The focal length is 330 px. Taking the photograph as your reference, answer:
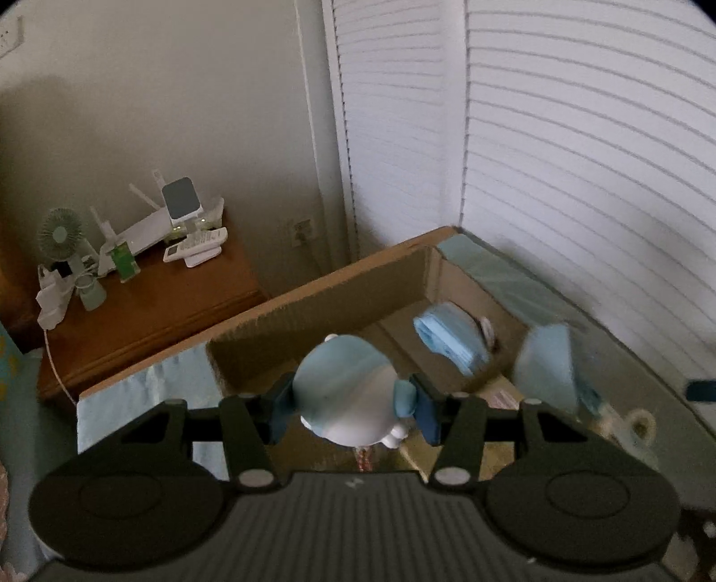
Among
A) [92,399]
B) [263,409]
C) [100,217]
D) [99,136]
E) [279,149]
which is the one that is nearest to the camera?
[263,409]

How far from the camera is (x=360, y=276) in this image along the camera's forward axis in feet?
0.98

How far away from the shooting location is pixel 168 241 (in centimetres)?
63.2

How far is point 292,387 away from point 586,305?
14.47 inches

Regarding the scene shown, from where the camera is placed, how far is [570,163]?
28.3cm

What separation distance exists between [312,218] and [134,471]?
95.2 cm

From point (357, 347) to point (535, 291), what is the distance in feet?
1.01

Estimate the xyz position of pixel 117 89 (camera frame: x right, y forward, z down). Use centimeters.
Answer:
(-52.5, 48.6, -46.8)

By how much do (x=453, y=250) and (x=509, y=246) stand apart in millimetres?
83

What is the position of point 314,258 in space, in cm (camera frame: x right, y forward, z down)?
(-12.6, 104.6, -13.3)

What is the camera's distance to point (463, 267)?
1.310 ft

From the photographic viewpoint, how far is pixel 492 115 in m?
0.35

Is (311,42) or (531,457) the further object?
(311,42)

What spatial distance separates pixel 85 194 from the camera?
1.869 ft

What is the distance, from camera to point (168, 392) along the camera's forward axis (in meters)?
0.30

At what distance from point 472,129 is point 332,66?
48.0cm

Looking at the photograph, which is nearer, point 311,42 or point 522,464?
point 522,464

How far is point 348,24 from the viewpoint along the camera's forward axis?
540mm

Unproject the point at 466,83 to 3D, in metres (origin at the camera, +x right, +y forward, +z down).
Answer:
(0.146, 0.349, -0.281)

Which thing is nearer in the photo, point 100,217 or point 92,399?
point 92,399

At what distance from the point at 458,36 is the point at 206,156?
0.62 metres

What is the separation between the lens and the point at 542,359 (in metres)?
0.25

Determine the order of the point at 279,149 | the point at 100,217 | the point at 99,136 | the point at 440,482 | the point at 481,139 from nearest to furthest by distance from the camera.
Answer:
the point at 440,482 < the point at 481,139 < the point at 99,136 < the point at 100,217 < the point at 279,149
